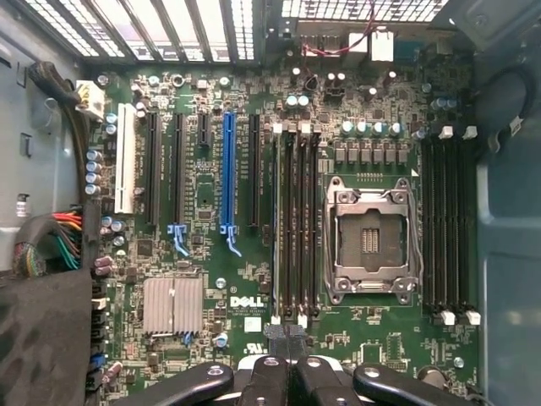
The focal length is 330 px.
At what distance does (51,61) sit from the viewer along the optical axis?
0.772 feet

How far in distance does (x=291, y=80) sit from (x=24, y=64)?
18.8cm

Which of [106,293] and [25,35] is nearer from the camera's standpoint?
[25,35]

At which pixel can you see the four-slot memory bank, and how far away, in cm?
(297, 229), 27.1 cm

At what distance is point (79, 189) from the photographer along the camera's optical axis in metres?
0.271

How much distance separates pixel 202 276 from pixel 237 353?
0.225 ft

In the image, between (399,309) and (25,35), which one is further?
(399,309)

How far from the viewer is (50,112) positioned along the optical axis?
0.229m

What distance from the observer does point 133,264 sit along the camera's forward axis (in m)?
0.268

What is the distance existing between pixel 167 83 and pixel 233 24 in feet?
0.288

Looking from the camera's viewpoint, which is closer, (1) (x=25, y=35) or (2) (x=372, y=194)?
(1) (x=25, y=35)

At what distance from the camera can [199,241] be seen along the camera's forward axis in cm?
26.9

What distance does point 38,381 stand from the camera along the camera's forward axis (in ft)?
0.612

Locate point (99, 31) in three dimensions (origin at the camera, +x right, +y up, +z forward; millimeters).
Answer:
(-119, 122, 229)

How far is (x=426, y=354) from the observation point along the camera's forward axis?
0.272 m

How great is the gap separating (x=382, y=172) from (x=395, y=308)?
4.42 inches

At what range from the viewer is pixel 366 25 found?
24.9 cm

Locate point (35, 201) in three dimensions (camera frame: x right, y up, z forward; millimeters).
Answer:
(-157, 3, 220)
